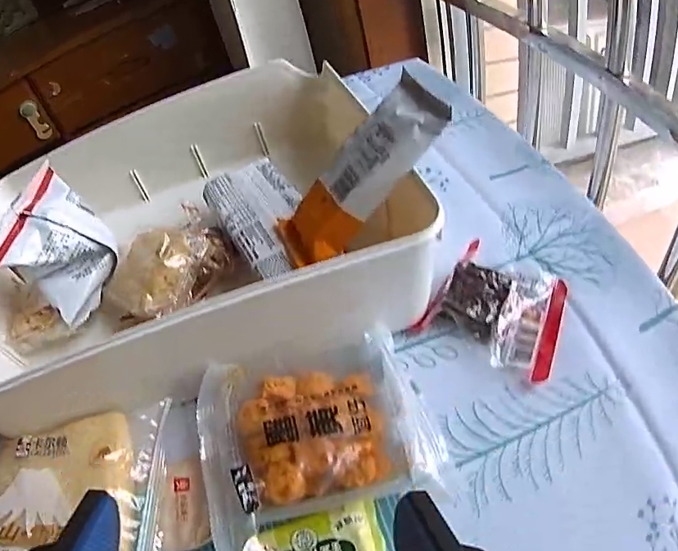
1. What's the z-distance of point (x=269, y=405) from the camera?
[A] 43 cm
[B] 24 cm
B
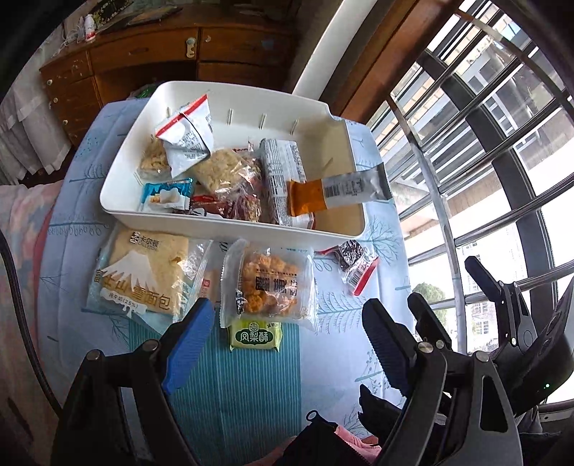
2. What's the z-distance of point (x=144, y=229) from the camera?
[A] 51 cm
[B] 5 cm
[C] 11 cm
[D] 23 cm
D
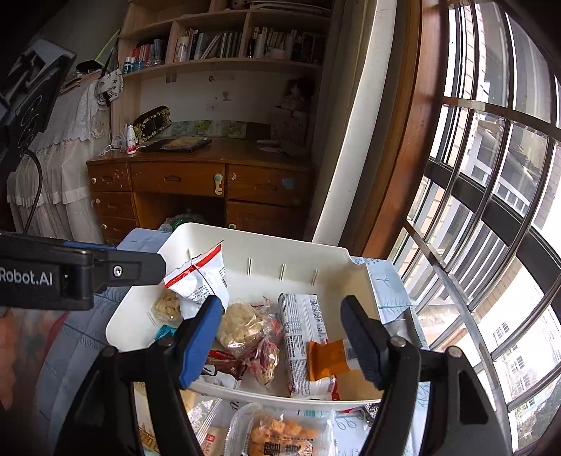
3. What's the z-distance of point (x=200, y=95) from the camera?
[A] 883 cm
[B] 431 cm
[C] 210 cm
[D] 103 cm
D
